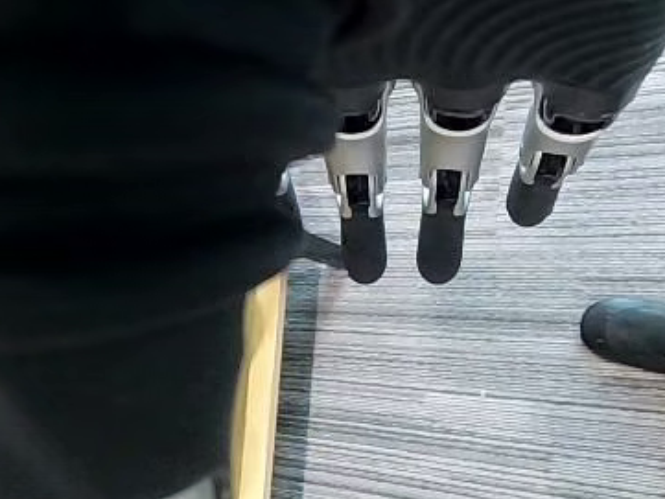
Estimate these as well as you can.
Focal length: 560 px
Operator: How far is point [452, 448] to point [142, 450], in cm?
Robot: 59.0 cm
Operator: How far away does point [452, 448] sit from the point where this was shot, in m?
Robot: 0.590 m
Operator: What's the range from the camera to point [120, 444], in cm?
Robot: 5.5 cm
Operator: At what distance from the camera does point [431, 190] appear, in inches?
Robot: 6.1 in
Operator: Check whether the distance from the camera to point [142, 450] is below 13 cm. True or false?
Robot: true
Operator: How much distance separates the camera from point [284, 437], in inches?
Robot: 27.6 in
